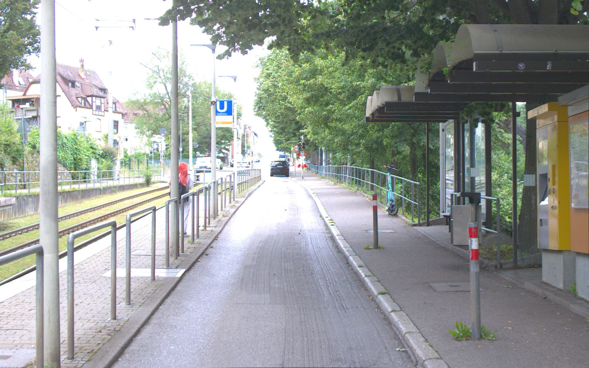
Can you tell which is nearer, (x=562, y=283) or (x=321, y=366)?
(x=321, y=366)

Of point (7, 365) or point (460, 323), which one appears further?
point (460, 323)

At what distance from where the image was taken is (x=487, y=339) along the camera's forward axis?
8.55 metres

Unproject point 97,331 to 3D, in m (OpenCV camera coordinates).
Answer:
(-1.69, 1.31, 9.11)

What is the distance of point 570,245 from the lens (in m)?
11.0

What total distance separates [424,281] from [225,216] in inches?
509

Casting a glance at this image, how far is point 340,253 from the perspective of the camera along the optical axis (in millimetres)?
17813

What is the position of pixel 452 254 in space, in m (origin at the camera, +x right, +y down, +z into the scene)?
(2.50, 1.16, 16.48)

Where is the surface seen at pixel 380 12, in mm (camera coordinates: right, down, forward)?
(1443, -2751, 17309)

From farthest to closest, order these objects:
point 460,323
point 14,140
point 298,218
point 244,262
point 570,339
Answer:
point 14,140 → point 298,218 → point 244,262 → point 460,323 → point 570,339

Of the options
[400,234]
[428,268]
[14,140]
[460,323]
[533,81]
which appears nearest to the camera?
[460,323]

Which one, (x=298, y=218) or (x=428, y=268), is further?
(x=298, y=218)

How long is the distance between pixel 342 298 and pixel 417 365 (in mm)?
3799

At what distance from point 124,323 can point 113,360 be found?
1880mm

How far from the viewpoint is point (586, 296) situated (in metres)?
10.5

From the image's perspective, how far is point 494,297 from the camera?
37.4 feet

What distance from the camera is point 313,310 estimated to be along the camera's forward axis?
10799 millimetres

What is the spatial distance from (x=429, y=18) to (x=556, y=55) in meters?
7.91

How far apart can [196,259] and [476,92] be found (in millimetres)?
5523

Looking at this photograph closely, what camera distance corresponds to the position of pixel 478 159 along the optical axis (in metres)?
17.9

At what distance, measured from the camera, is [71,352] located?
7.65 meters

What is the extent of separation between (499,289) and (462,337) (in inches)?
140

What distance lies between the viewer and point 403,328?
32.0 ft
